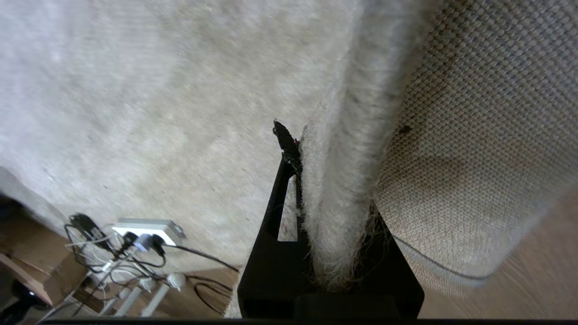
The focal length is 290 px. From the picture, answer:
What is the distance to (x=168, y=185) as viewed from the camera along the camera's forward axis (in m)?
0.611

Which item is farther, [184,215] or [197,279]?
[197,279]

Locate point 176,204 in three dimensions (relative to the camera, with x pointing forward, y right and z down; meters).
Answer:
(0.653, -0.252, 0.081)

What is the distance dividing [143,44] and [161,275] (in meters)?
0.872

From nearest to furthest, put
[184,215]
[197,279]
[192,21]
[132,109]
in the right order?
[192,21]
[132,109]
[184,215]
[197,279]

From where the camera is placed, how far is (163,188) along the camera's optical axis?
2.054 ft

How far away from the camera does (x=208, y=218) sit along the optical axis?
25.34 inches

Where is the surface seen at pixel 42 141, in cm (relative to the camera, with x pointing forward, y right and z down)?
(69.3, -58.6, -6.3)

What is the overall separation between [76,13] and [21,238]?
1.135 m

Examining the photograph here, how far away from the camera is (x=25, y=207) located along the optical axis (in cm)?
110.0

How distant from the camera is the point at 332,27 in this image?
0.292m

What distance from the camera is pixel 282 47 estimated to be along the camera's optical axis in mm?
324

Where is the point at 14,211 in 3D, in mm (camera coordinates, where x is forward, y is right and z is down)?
(1141, -1069, 169)

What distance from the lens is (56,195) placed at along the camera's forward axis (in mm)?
890

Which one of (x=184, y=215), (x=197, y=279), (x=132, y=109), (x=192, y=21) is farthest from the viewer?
(x=197, y=279)

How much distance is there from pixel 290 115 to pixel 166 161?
0.299m

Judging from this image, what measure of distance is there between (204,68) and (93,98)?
262 millimetres

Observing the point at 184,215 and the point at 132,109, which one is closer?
the point at 132,109

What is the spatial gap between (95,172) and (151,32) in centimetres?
46.2

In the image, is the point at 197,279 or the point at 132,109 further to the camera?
the point at 197,279

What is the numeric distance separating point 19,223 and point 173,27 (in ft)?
4.160

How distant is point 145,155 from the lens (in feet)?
1.860

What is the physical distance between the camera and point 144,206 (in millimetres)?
720
